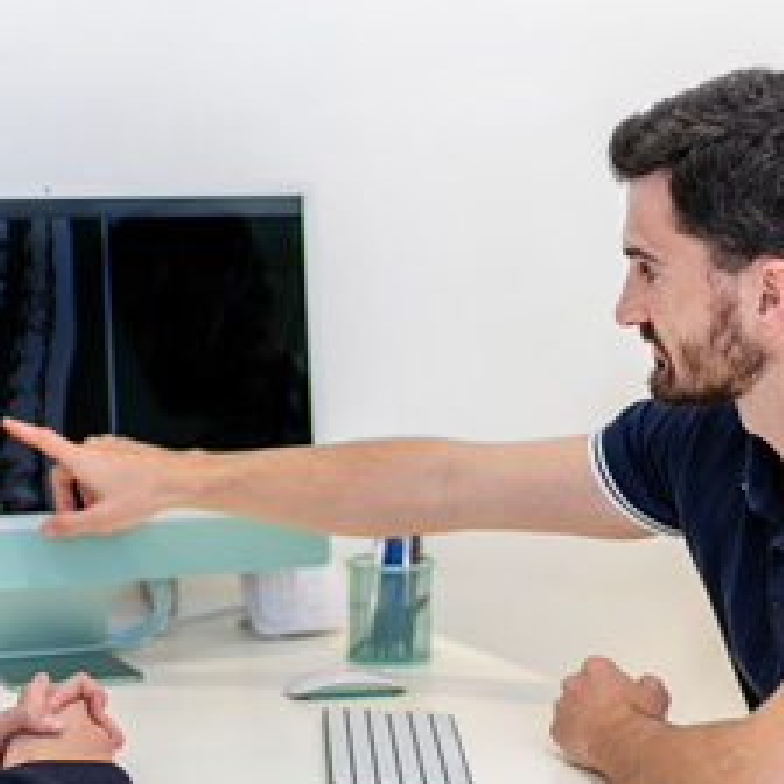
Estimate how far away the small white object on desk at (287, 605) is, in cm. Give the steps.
Opposite edges: (243, 600), (345, 600)
Physical size ≈ 12.9 cm
Size in the image = 345 − 243 = 102 px
Focal length ≈ 1610 px
Depth = focal length × physical size / size in the image = 1610 × 12.9 / 102 = 203.6 cm
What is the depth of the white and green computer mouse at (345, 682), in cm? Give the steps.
Opposite edges: (283, 690), (405, 684)
Physical size ≈ 13.5 cm
Size in the image = √((405 − 283)² + (690 − 684)²) = 122 px
Depth = focal length × physical size / size in the image = 1610 × 13.5 / 122 = 178.2 cm
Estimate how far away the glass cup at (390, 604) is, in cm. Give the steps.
Opposite edges: (372, 555), (372, 666)
Physical size ≈ 13.3 cm
Size in the image = 666 − 555 = 111 px
Depth = focal length × physical size / size in the image = 1610 × 13.3 / 111 = 192.9 cm
